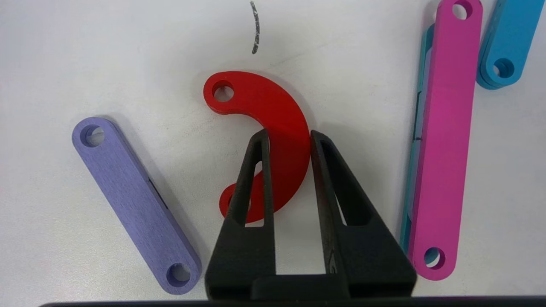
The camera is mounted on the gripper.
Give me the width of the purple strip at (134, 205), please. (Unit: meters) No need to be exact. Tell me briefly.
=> Best guess: 0.02 m.
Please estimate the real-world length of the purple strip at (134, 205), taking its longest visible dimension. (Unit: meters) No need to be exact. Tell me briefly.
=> About 0.09 m, I think.
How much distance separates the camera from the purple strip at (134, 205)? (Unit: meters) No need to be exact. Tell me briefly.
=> About 0.12 m.
